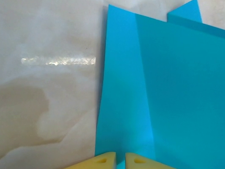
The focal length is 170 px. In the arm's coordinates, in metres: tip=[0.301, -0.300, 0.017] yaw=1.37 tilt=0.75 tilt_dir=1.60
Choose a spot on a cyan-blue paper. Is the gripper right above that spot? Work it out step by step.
Cyan-blue paper: pixel (177, 90)
Going straight down, the gripper lands at: (120, 160)
Gap right in the image ≈ 0.021 m
Gap up in the image ≈ 0.041 m
Image right, in the arm's axes = (cos(yaw), sin(yaw)) = (cos(1.37), sin(1.37)) = (0.199, 0.980)
Image up, in the arm's axes = (-sin(yaw), cos(yaw)) = (-0.980, 0.199)
Move = gap right × image right + gap up × image up = 0.021 × (0.199, 0.980) + 0.041 × (-0.980, 0.199) = (-0.036, 0.029) m
Target = tip + move = (0.301, -0.300) + (-0.036, 0.029) = (0.265, -0.271) m
Distance to move = √((-0.036)² + 0.029²) = 0.046 m
Lined up (within 0.02 m)? 0.046 ≥ 0.02, so no
